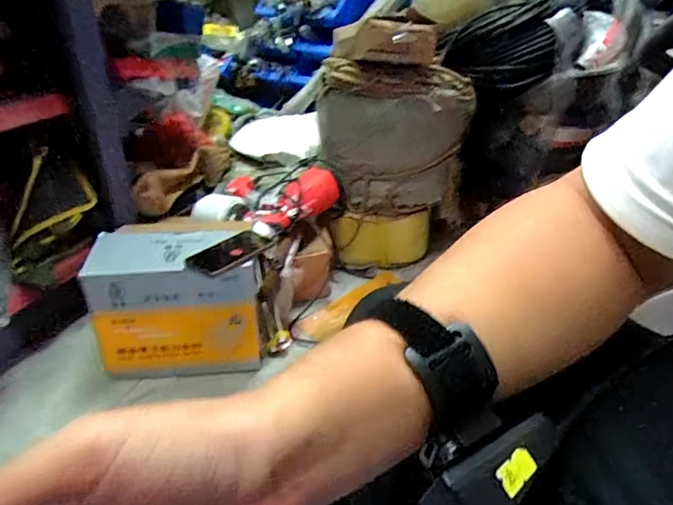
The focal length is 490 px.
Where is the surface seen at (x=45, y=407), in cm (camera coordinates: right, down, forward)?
(-51.4, 27.4, 86.0)

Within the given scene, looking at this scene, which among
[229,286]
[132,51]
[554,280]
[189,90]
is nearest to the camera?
[554,280]

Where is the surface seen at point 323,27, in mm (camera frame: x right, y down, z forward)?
(-49, -861, 1863)

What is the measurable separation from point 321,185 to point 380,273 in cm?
28.9

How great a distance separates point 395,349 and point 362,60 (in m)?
0.95

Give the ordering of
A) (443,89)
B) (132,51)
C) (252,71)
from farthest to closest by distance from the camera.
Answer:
(252,71) → (443,89) → (132,51)

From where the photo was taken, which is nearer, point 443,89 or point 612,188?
point 612,188

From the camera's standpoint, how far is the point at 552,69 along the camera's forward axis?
1164 mm

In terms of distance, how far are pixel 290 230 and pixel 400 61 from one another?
44.3cm

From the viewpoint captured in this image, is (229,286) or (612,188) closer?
(612,188)

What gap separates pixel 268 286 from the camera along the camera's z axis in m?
1.04

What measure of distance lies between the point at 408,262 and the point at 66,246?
817 mm

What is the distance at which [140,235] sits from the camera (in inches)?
36.07

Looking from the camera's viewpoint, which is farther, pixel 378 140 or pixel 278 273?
pixel 378 140

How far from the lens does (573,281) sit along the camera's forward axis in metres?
0.26

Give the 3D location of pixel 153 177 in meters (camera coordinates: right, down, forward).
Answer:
(-0.436, -0.178, 1.161)

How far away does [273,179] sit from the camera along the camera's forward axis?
4.328 feet

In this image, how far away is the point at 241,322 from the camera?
926mm

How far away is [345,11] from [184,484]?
77.45 inches

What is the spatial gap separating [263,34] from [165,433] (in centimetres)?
197.9

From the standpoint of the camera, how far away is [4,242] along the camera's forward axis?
904mm

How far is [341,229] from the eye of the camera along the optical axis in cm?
121.6

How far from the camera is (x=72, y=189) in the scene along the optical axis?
98.5 centimetres
